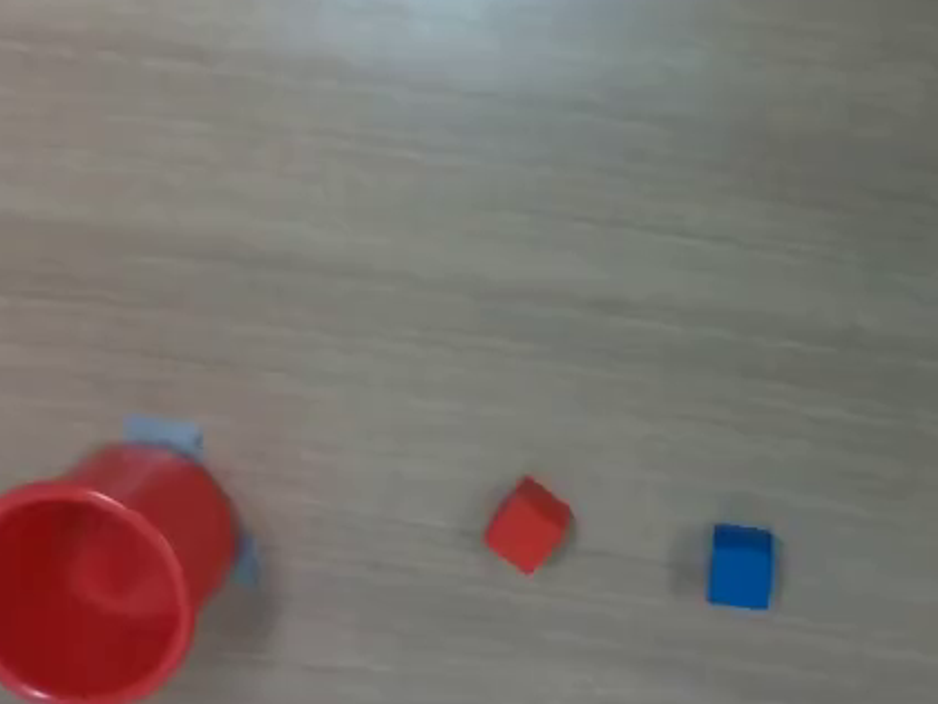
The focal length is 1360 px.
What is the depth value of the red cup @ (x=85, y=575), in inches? ~23.4 in.
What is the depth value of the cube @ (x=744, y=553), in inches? ~22.1 in.
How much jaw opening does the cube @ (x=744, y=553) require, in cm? ~2.6 cm.
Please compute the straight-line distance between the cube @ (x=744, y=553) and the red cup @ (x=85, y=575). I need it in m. ~0.285 m.
